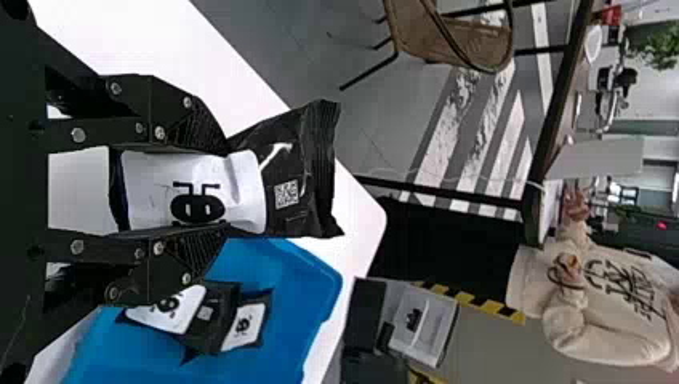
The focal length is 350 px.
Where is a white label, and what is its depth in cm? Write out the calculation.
Position in the image: (244, 333)
Edges: (237, 346), (256, 304)
Apparent span = √((256 − 237)² + (346 − 304)²) = 46 px
Physical span ≈ 6.1 cm
Distance from the camera = focal length × physical span / apparent span = 350 × 6.1 / 46 = 46.4 cm
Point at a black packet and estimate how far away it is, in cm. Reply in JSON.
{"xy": [290, 140], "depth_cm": 17.1}
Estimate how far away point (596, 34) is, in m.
1.50
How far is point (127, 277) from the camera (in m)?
0.12
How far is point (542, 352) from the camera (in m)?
2.06
